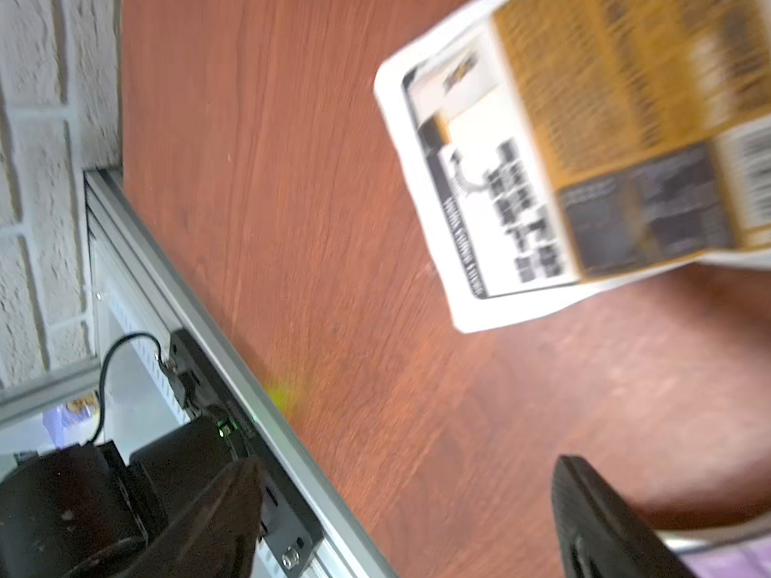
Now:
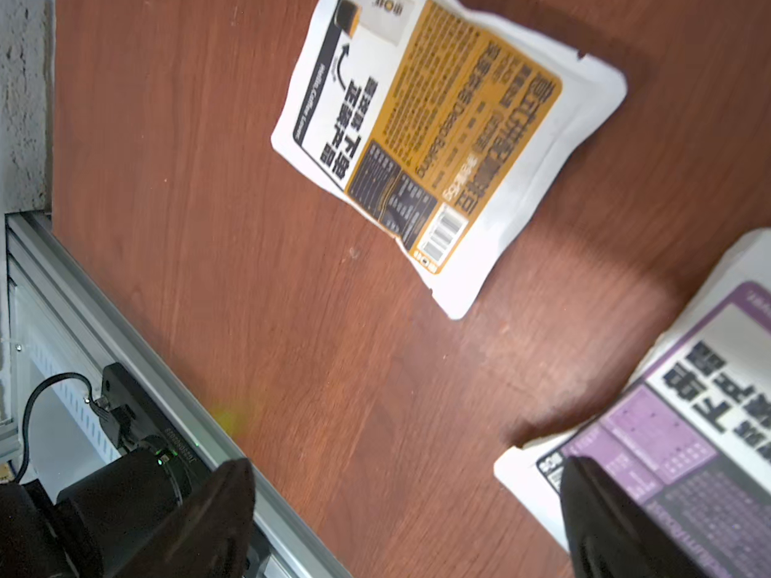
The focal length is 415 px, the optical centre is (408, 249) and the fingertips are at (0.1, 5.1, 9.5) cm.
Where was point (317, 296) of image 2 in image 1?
[385, 307]
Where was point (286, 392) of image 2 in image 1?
[346, 395]
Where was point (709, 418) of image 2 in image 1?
out of view
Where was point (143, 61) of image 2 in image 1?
[207, 26]
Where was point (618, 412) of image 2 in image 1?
out of view
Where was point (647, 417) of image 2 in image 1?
out of view
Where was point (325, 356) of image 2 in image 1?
[390, 371]
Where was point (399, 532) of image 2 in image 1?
[458, 561]
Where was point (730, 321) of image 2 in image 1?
out of view
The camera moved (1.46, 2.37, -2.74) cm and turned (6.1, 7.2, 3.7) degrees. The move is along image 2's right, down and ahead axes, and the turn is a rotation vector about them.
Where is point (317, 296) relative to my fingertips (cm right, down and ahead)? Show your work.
Match in image 1: (385, 307)
Lens distortion: small
Corrected for the turn = (385, 307) rotated by (-6.1, -7.2, -3.7) degrees = (336, 357)
Parallax in y = 357 - 296 = 61 px
Pixels from centre = 357 - 249 = 108 px
Depth = (focal length * move down - pixels from centre * move ahead) / parallax = (415 * 2.37 - 108 * (-2.74)) / 61 = (983.55 - (-295.92)) / 61 = 1279.47 / 61 = 21.0 cm
Right of the camera ≈ -4.6 cm
Down from the camera ≈ 2.2 cm
Offset = (right, down, depth) - fingertips = (-4.6, 2.2, 21.0) - (0.1, 5.1, 9.5) = (-4.7, -2.9, 11.5) cm
If I closed now, would that point be between the fingertips? no
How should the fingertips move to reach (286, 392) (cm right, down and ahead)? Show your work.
Match in image 1: (346, 395)
Lens distortion: small
Corrected for the turn = (346, 395) rotated by (-6.1, -7.2, -3.7) degrees = (299, 457)
Parallax in y = 457 - 392 = 65 px
Pixels from centre = 457 - 249 = 208 px
Depth = (focal length * move down - pixels from centre * move ahead) / parallax = (415 * 2.37 - 208 * (-2.74)) / 65 = (983.55 - (-569.92)) / 65 = 1553.47 / 65 = 23.9 cm
Right of the camera ≈ -7.0 cm
Down from the camera ≈ 7.7 cm
Offset = (right, down, depth) - fingertips = (-7.0, 7.7, 23.9) - (0.1, 5.1, 9.5) = (-7.1, 2.6, 14.4) cm
If I closed now, would that point be between the fingertips? no
